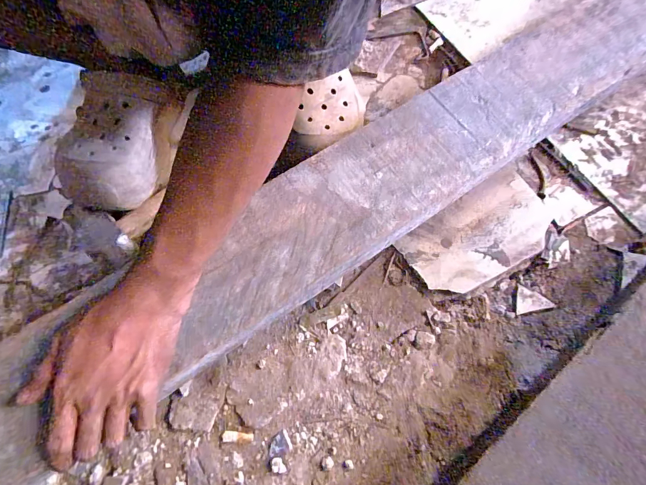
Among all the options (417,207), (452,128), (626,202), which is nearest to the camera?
(417,207)

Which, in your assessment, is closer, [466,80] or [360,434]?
[360,434]

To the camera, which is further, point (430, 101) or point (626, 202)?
point (626, 202)

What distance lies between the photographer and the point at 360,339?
40.4cm

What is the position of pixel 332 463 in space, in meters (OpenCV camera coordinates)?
(0.010, 0.228, 0.360)

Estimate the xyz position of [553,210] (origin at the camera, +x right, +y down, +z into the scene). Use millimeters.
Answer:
(302, -42, 457)

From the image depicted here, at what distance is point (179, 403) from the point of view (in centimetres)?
36.9

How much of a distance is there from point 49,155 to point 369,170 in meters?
0.449

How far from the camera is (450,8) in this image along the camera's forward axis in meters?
0.617

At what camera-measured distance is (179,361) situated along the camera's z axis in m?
0.309

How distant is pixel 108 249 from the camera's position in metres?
0.389

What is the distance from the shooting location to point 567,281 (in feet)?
1.399

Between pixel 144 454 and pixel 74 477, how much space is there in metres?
0.079

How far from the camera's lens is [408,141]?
39.5cm

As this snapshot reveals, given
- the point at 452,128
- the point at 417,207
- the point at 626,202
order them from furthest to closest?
1. the point at 626,202
2. the point at 452,128
3. the point at 417,207

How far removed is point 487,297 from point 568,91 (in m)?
0.276

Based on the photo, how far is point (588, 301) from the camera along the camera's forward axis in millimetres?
414

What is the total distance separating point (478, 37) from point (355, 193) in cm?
44.8

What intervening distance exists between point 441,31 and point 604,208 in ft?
1.268

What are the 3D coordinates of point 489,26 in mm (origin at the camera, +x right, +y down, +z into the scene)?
(289, -375, 605)

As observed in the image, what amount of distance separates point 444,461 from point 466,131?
35.9 cm

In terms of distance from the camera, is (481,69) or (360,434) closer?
(360,434)

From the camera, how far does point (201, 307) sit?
32.1 centimetres
